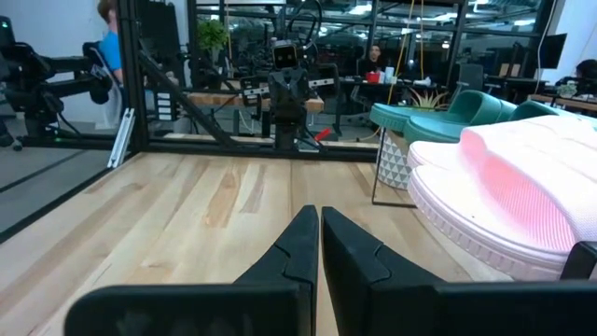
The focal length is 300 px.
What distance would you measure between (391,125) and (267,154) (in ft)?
1.29

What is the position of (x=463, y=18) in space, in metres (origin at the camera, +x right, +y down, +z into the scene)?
(2.448, -2.173, 4.412)

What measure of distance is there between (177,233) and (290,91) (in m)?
0.30

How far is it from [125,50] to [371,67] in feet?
14.36

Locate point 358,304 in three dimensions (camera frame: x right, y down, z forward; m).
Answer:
(0.014, 0.032, 0.070)

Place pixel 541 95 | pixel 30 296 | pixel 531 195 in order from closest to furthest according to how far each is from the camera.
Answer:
pixel 531 195, pixel 30 296, pixel 541 95

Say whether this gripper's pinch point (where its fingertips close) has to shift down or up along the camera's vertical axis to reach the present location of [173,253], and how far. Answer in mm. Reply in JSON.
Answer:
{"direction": "down", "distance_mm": 93}

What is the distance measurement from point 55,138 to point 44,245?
502 millimetres

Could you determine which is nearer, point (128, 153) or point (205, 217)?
point (205, 217)

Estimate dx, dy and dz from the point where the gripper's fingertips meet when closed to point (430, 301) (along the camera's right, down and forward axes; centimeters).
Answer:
(0.8, 0.0, -6.8)

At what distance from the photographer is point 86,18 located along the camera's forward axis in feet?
8.24

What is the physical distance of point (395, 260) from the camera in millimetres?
68

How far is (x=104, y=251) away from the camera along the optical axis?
0.38 metres

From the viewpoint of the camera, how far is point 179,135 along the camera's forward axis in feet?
2.73

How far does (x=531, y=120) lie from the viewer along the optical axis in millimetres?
260

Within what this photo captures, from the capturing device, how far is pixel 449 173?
0.21 m

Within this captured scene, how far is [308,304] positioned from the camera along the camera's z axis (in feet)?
0.12

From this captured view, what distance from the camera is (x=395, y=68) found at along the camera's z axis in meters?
4.60

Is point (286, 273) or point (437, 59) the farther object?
point (437, 59)

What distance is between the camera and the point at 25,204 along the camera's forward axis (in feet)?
1.59

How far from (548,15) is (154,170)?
16.968ft

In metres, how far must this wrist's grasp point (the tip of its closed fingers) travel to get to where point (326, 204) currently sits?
0.44

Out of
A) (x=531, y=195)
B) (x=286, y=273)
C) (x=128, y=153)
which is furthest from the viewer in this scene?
(x=128, y=153)

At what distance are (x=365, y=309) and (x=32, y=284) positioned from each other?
16.06 inches

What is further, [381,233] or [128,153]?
[128,153]

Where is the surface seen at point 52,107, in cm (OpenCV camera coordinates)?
(-58.7, -14.1, 72.4)

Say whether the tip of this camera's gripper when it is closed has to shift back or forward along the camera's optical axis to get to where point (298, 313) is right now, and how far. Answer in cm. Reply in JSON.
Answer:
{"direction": "back", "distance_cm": 7.4}
